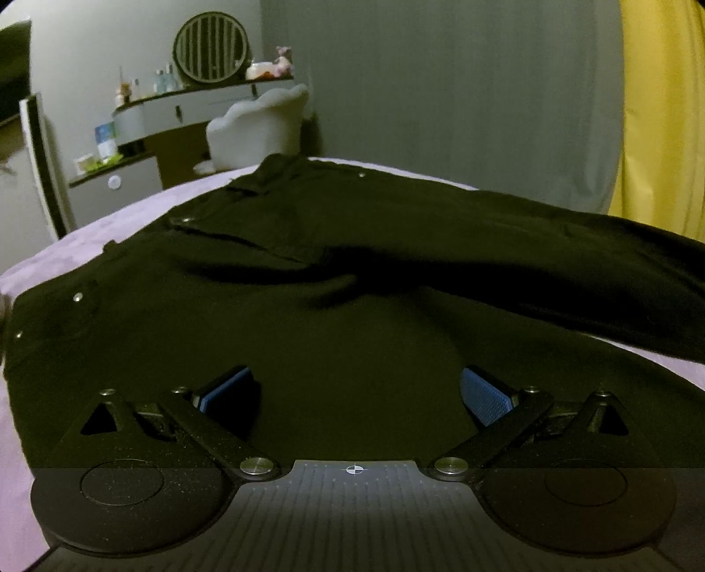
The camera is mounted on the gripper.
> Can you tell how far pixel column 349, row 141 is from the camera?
Looks like 134 centimetres.
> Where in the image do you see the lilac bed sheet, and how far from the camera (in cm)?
column 110, row 225, 36 centimetres
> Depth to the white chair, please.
The depth is 113 centimetres.
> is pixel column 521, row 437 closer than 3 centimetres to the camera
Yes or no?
No.
